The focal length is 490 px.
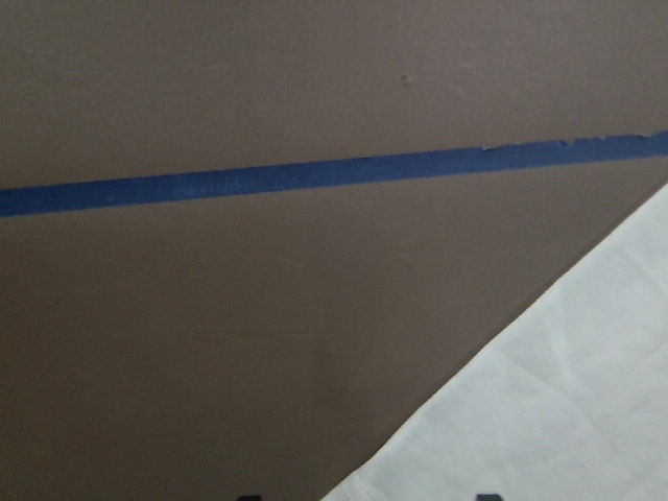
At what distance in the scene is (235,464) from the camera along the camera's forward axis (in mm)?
179

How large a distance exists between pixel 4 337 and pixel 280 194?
112 millimetres

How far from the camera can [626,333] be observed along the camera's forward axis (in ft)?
0.618

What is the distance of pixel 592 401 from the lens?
18.7cm

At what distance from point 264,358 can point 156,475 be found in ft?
0.189

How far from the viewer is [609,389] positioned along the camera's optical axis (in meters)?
0.187

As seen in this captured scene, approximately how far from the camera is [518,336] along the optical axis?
0.186 meters

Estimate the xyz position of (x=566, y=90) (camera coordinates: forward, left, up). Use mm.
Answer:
(188, -90, 63)

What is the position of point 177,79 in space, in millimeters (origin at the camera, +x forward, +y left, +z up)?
(179, 58, 64)

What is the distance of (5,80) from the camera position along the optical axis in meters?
0.175

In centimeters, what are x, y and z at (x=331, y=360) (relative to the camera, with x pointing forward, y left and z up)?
(18.2, 0.1, -4.0)

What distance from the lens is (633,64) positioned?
190 millimetres

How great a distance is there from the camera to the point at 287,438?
0.591 ft

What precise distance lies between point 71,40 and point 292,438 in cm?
16.8

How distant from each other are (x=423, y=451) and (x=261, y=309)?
0.081 meters

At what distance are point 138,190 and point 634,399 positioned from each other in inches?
8.05

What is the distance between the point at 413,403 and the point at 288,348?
0.052 metres

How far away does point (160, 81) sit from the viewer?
17.9 centimetres
